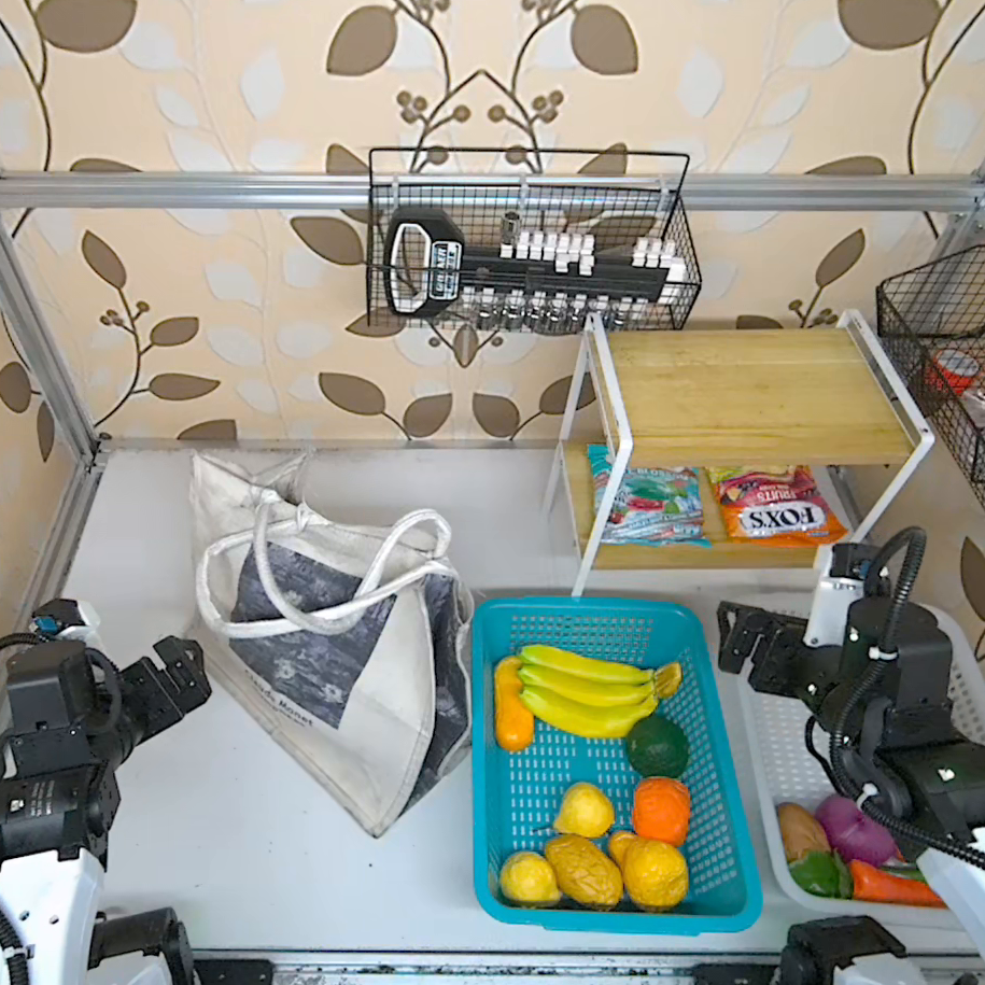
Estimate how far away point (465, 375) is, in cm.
116.3
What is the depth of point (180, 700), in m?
0.70
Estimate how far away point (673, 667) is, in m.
0.87
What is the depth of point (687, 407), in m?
0.81
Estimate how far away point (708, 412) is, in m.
0.80
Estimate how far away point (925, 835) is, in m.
0.50
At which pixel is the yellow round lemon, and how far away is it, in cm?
(656, 871), 77.5 cm
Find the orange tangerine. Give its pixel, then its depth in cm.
(662, 807), 81.8 cm
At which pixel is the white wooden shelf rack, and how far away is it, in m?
(674, 395), 0.818 m
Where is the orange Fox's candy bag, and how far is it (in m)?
(763, 507), 0.911 m
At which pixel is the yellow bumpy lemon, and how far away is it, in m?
(581, 867), 0.791 m
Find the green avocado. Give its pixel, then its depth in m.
(657, 746), 0.854 m
